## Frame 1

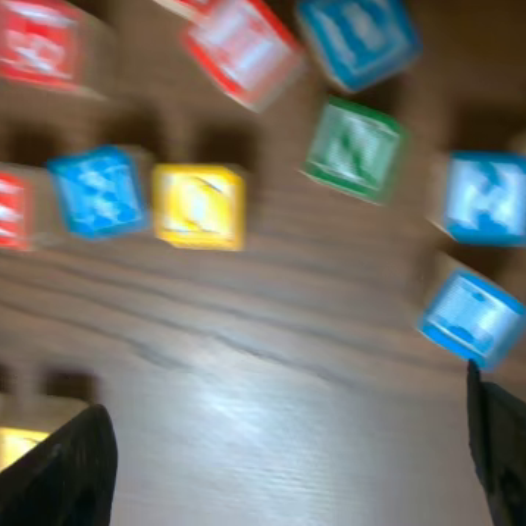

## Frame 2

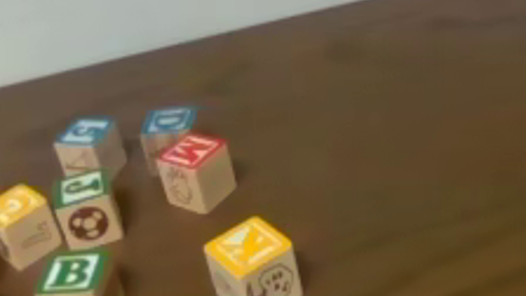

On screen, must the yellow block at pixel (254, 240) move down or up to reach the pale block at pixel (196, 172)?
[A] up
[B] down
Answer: [A] up
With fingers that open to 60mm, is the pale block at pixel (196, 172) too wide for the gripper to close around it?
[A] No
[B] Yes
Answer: [A] No
